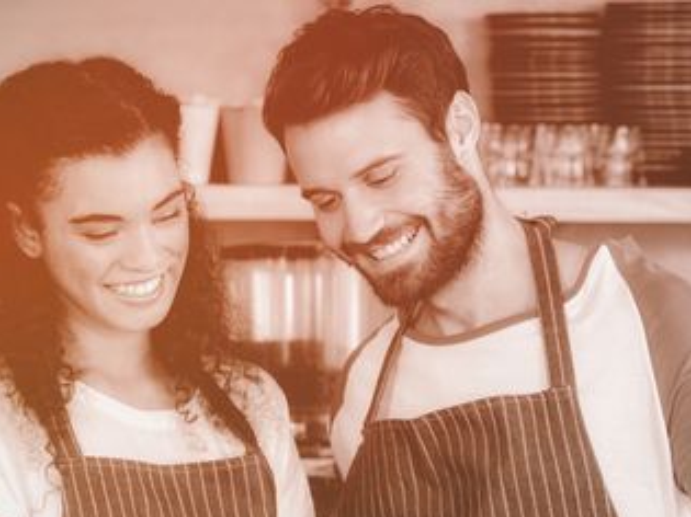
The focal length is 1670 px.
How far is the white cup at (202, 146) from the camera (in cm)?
292.6
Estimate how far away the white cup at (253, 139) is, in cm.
294.1
